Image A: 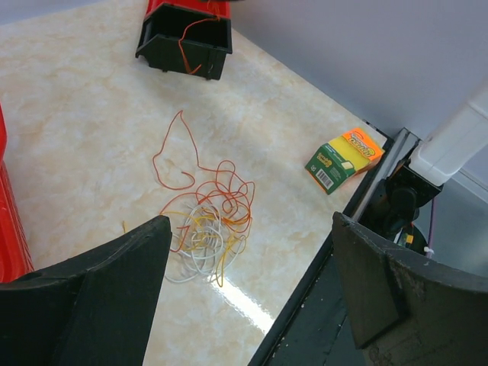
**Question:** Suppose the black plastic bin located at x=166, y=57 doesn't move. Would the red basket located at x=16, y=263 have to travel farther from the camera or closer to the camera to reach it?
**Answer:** Farther

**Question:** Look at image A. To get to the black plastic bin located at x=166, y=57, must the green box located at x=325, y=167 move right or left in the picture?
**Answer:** Left

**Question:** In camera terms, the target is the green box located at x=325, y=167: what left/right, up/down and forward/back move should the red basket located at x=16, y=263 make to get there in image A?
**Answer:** 25.2 cm to the right / 6.8 cm up / 38.1 cm forward

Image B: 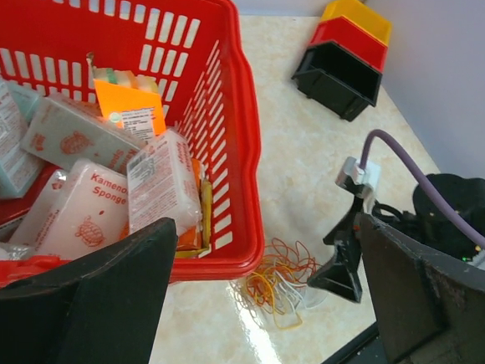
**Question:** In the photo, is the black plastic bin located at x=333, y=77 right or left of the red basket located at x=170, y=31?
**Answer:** Right

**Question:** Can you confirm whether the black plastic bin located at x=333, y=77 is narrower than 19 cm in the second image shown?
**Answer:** Yes

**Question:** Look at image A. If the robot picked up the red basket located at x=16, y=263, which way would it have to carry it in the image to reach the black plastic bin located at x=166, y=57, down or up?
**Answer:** Up

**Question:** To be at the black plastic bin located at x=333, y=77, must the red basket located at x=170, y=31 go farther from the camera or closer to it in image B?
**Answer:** Farther

